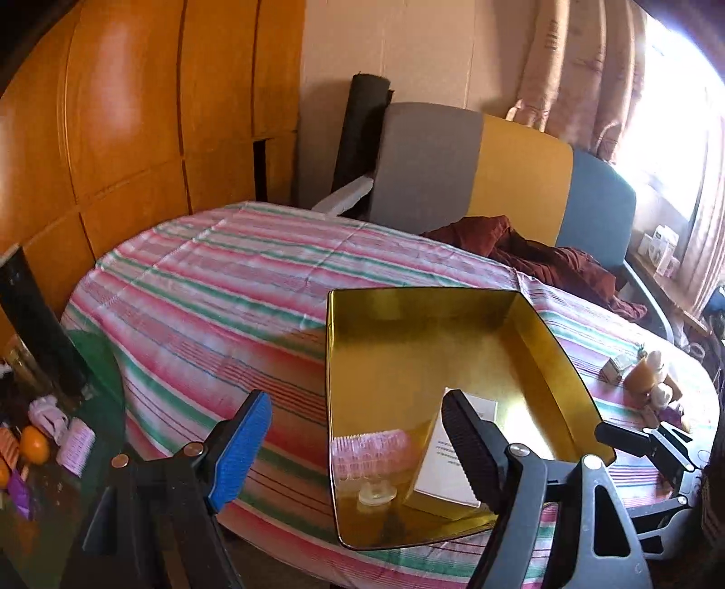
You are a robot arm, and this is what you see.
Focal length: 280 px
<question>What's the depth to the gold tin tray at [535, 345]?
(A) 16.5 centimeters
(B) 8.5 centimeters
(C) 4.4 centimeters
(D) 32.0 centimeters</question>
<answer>D</answer>
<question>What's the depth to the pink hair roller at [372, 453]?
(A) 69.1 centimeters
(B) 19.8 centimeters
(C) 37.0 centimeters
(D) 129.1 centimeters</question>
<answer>B</answer>
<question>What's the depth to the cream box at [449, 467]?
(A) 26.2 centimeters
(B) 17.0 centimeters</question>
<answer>B</answer>
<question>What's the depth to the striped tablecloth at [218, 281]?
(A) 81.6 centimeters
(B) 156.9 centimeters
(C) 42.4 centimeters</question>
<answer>C</answer>
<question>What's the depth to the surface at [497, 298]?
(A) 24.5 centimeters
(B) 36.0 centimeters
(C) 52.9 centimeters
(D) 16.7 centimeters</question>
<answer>B</answer>
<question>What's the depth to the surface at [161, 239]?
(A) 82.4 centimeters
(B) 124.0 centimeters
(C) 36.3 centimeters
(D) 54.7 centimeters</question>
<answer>D</answer>
